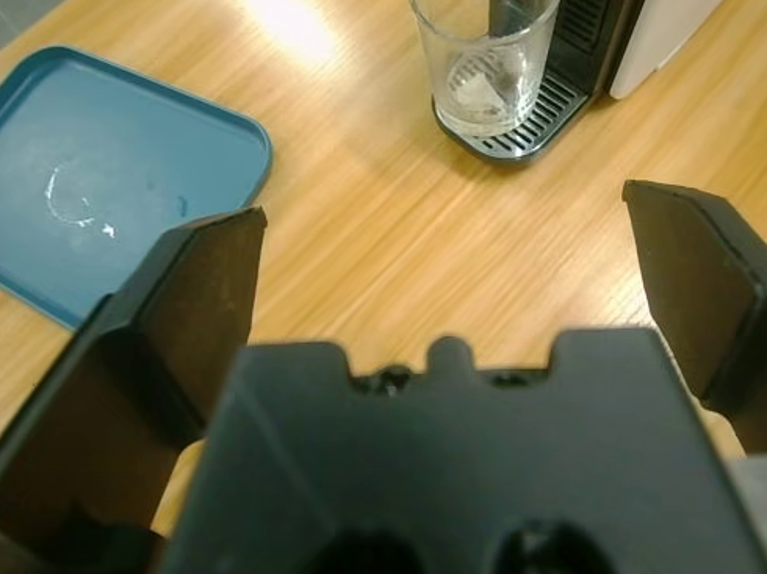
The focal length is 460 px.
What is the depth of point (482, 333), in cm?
27.0
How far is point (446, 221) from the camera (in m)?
0.295
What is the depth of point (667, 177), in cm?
29.3
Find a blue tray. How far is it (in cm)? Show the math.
Pixel: (85, 157)
Opposite edges: (21, 297), (156, 83)
Span in pixels = sqrt((156 - 21)^2 + (297 - 83)^2) = 253 px
Physical span ≈ 17.1 cm
Depth = focal length * physical span / span in pixels = 460 * 17.1 / 253 = 31.1 cm
